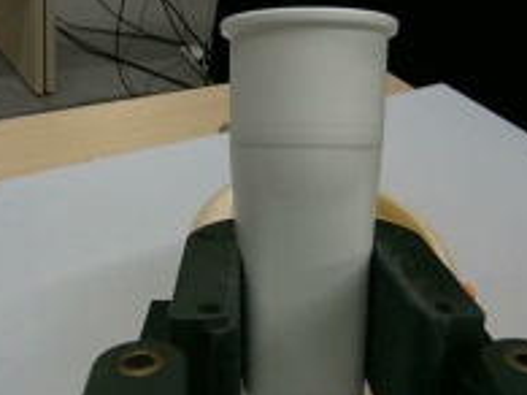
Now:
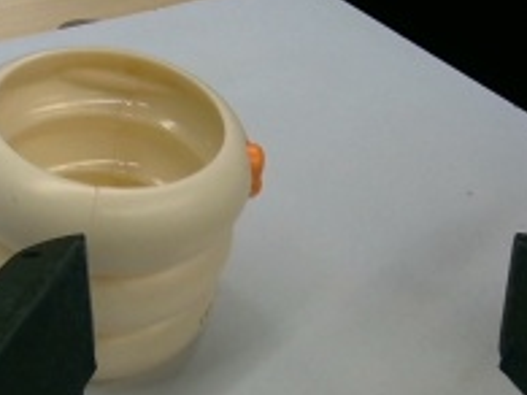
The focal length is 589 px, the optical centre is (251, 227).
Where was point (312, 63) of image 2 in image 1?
[461, 172]
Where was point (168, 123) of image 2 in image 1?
hidden
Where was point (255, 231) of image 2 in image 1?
hidden
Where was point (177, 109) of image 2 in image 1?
hidden
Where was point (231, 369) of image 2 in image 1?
out of view
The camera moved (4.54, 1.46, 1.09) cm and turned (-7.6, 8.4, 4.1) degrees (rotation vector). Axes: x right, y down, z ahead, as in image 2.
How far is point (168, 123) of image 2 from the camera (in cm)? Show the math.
Same point in image 1: hidden, so can't triangulate
Estimated depth ≈ 24.1 cm
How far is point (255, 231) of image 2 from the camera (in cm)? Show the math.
Same point in image 1: hidden, so can't triangulate
Estimated depth ≈ 32.5 cm
